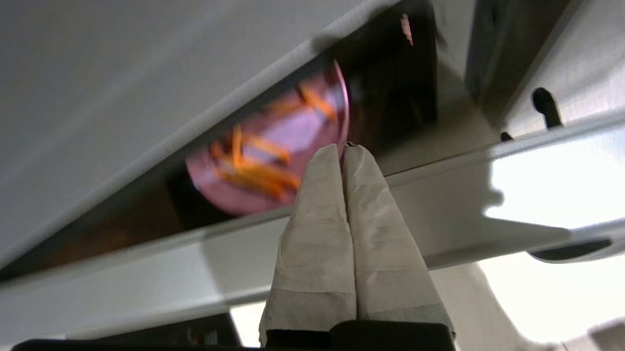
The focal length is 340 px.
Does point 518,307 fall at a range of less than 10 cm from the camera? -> no
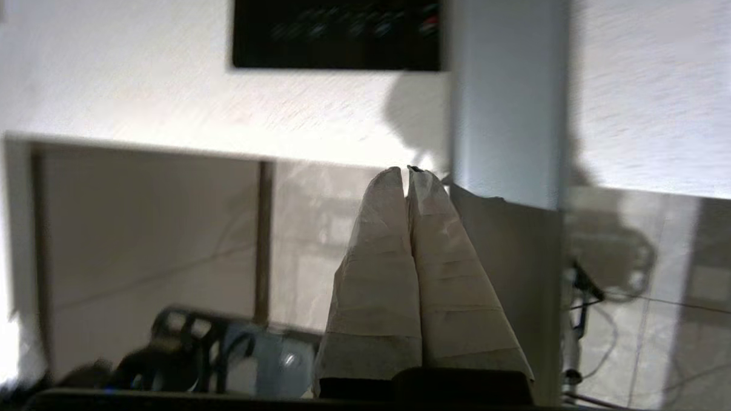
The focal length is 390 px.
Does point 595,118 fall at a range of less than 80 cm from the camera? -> yes
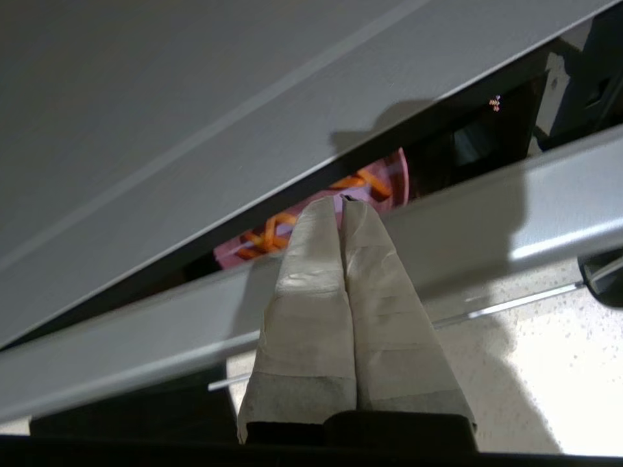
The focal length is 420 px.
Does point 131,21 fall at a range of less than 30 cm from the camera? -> yes
